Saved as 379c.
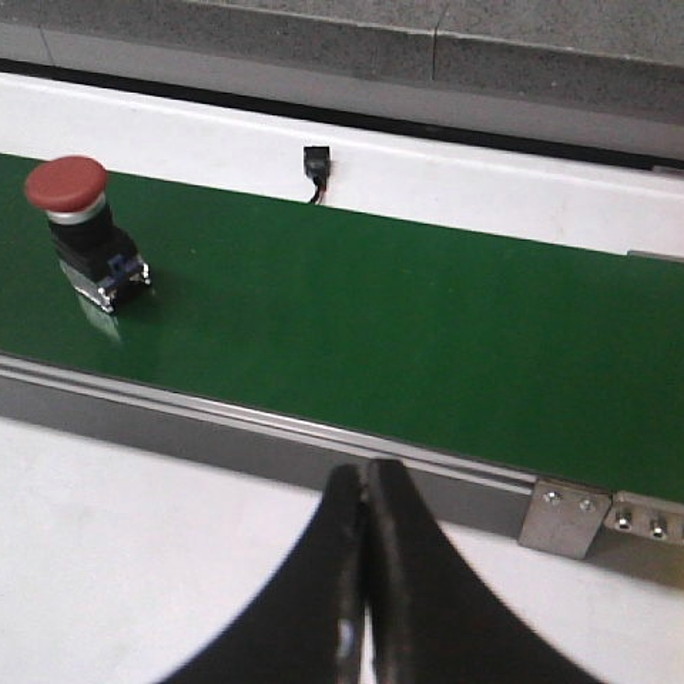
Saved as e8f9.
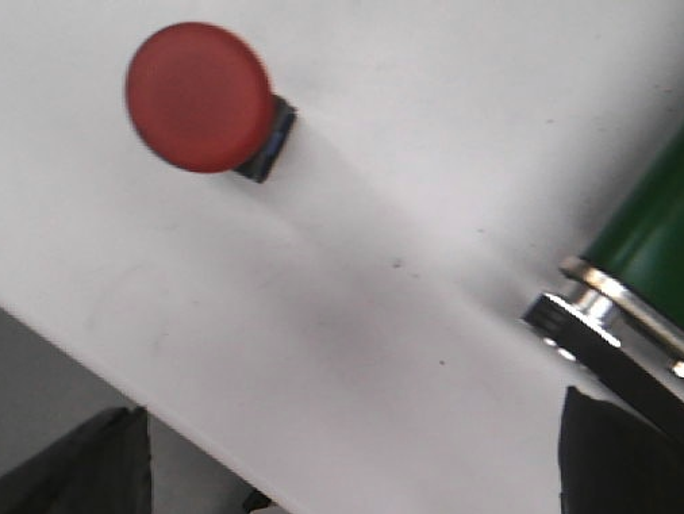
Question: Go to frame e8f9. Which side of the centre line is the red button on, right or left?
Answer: left

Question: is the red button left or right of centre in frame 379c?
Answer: left

